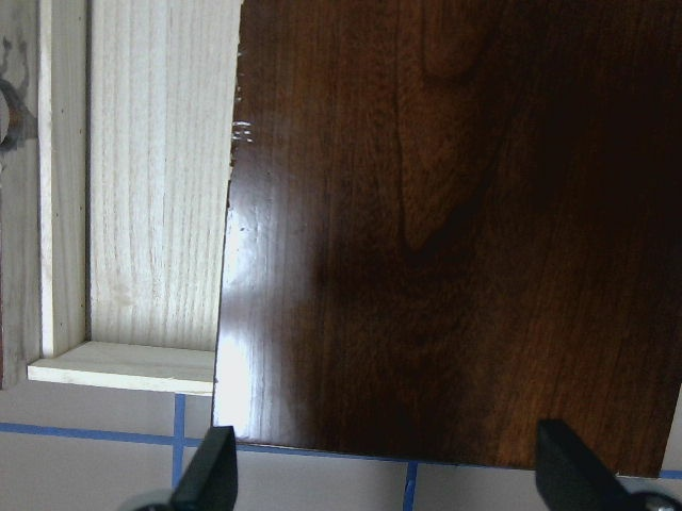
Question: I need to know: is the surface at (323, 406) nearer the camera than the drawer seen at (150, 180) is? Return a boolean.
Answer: true

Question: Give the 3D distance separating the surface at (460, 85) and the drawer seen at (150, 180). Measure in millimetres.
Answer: roughly 217 millimetres

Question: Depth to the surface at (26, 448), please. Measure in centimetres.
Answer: roughly 50.6 centimetres

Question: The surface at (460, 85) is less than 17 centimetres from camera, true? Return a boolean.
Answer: false

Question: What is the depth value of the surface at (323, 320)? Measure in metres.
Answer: roughly 0.268 metres

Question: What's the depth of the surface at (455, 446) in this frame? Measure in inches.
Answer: roughly 11.1 inches

